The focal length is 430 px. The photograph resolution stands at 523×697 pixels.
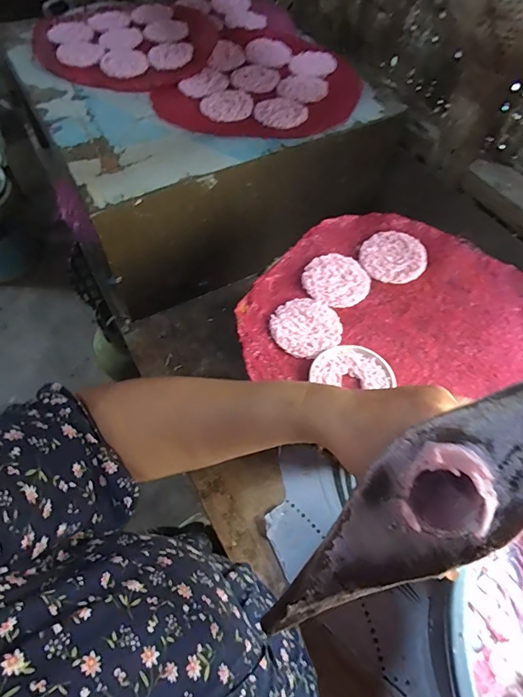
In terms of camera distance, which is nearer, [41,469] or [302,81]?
[41,469]

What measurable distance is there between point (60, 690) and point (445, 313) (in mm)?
488

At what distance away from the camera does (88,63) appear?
2.448 ft

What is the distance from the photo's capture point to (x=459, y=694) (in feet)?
1.160

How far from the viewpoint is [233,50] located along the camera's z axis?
770mm

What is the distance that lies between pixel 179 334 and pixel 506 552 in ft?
1.902

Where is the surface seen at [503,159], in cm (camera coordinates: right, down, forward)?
(45.3, -35.4, 80.3)

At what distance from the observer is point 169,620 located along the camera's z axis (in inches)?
9.98

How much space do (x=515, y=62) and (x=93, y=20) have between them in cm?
75.1

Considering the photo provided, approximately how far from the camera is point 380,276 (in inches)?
21.27

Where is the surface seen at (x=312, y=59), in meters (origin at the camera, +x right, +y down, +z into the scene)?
(0.090, -0.511, 0.758)

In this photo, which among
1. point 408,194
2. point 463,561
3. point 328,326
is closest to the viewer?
point 463,561

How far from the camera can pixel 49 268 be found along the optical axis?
5.796 ft

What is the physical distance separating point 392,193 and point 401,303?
406mm

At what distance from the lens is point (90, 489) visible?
0.280 metres

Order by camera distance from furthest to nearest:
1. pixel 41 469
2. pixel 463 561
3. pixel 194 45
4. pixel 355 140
pixel 194 45, pixel 355 140, pixel 41 469, pixel 463 561

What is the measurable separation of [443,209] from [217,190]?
20.88 inches

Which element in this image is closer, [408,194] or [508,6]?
[508,6]

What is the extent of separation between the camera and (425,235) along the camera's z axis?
1.856ft

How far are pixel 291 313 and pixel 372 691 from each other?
441 mm

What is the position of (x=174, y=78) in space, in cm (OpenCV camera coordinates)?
(-14.8, -45.7, 72.5)

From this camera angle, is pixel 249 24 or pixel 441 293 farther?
pixel 249 24

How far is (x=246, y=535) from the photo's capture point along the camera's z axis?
0.568 meters
